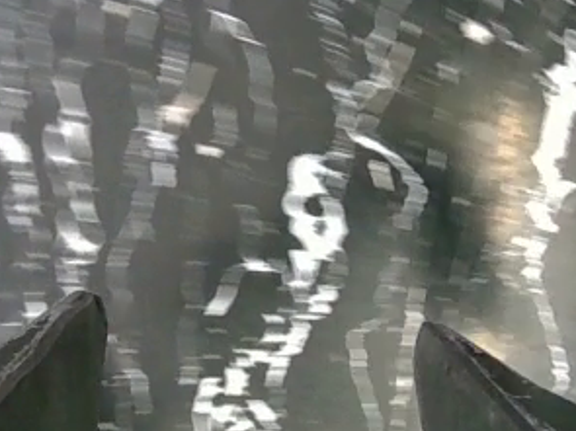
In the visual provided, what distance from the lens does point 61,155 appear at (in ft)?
1.38

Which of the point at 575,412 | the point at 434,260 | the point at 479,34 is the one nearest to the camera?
the point at 575,412

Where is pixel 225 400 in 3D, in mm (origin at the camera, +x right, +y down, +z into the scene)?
(-31, 91, 372)

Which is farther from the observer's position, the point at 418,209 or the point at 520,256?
the point at 418,209

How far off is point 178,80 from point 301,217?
0.302 ft

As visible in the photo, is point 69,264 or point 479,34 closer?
point 479,34

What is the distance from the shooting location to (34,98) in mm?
429

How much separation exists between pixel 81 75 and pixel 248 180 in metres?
0.12

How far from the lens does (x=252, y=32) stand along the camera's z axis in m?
0.33

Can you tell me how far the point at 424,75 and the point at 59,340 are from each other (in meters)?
0.20

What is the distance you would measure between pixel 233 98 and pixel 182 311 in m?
0.11

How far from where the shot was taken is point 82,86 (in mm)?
404

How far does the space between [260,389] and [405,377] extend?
0.08 m

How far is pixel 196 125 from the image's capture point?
360 millimetres

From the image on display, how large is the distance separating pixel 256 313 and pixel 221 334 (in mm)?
27

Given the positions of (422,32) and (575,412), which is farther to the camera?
(422,32)

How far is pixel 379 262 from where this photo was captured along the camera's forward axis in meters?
0.31

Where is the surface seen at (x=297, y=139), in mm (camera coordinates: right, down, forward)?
(4, -32, 327)

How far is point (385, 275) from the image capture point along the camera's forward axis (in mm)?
310

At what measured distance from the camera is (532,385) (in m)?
0.11

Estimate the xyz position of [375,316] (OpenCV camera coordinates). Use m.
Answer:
(0.036, 0.042, 0.315)

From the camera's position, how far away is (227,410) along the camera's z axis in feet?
1.22

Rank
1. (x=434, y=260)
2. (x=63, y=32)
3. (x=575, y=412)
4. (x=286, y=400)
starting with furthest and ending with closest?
(x=63, y=32) > (x=286, y=400) > (x=434, y=260) > (x=575, y=412)
